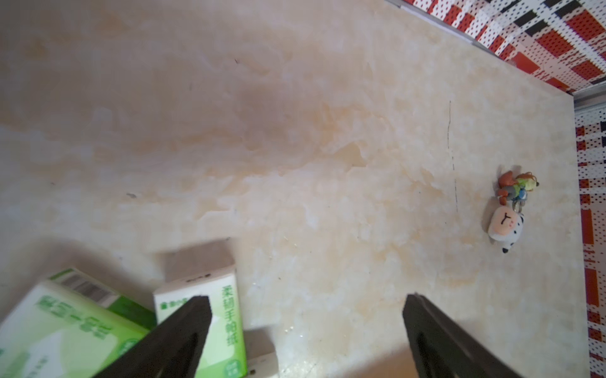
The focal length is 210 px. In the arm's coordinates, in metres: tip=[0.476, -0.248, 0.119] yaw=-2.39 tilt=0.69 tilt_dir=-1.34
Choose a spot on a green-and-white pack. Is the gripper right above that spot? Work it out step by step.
Green-and-white pack: at (74, 324)
Spot straight below the gripper: (262, 259)
Error right in the picture ≈ -0.112 m
Error up in the picture ≈ -0.021 m
Picture right, in the arm's axes = (cos(yaw), sin(yaw)) = (cos(-2.39), sin(-2.39)) = (-0.731, -0.683)
Picture up, in the arm's axes = (-sin(yaw), cos(yaw)) = (0.683, -0.731)
Move = error right * picture right + error up * picture up = -0.112 * (-0.731, -0.683) + (-0.021) * (0.683, -0.731) = (0.068, 0.092) m
New position = tip + move = (0.476, -0.248) + (0.068, 0.092) = (0.544, -0.156) m
Length of the move = sqrt(0.068^2 + 0.092^2) = 0.114 m
Lined up (within 0.02 m)? 0.114 >= 0.02, so no
